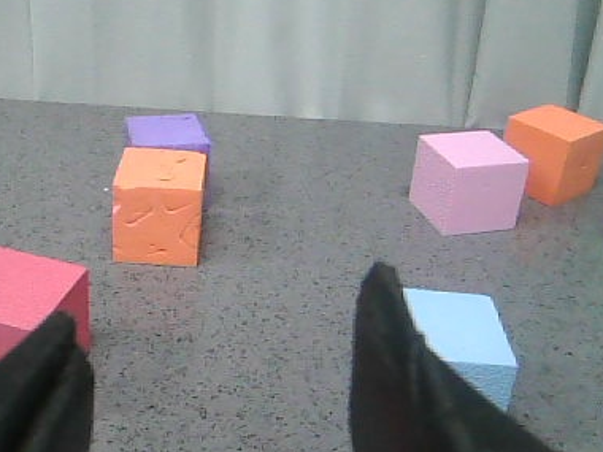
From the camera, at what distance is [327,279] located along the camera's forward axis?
547 millimetres

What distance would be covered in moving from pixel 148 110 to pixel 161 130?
20.8 centimetres

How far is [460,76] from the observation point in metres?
0.79

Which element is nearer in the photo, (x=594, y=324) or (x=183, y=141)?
(x=594, y=324)

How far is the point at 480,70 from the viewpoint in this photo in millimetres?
778

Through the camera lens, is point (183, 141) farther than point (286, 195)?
No

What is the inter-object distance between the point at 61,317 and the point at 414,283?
46.2cm

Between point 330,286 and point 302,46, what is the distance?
12.42 inches

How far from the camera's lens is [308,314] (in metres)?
0.51

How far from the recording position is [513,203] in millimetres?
620

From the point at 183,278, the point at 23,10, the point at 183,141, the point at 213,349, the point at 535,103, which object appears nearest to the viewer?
the point at 213,349

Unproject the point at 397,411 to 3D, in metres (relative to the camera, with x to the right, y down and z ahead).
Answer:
(0.012, 0.024, 0.104)

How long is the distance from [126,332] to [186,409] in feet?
0.25

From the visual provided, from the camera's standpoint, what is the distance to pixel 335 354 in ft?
1.57

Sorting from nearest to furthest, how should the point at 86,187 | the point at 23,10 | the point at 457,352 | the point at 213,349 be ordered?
the point at 457,352 < the point at 213,349 < the point at 86,187 < the point at 23,10

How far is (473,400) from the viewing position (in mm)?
94

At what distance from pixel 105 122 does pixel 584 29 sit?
1.553 feet

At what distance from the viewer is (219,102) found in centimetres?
79.6

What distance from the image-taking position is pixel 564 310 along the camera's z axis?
0.54 metres

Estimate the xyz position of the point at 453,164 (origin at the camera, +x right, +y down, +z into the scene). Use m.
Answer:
(0.113, -0.047, 0.592)

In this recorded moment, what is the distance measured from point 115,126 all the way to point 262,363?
0.37 m

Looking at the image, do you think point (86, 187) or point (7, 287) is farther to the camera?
point (86, 187)

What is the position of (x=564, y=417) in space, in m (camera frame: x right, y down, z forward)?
(0.145, 0.106, 0.453)
